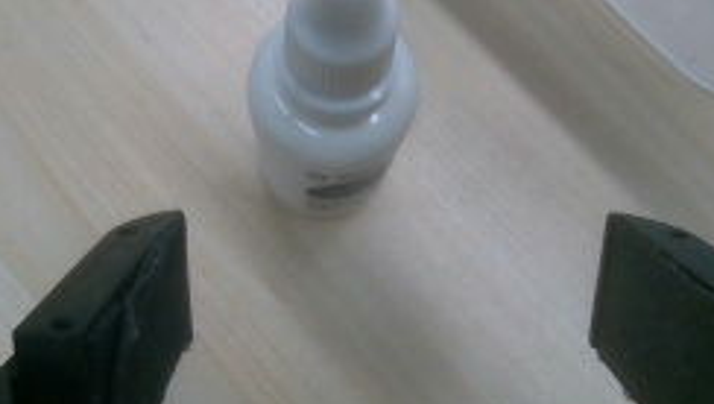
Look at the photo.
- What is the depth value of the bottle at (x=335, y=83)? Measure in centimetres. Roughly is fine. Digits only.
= 10
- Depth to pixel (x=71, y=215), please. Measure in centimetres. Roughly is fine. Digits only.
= 15
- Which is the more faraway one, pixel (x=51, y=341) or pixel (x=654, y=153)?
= pixel (x=654, y=153)
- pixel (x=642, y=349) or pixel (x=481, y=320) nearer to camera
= pixel (x=642, y=349)
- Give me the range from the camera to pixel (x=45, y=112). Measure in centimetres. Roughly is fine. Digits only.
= 15
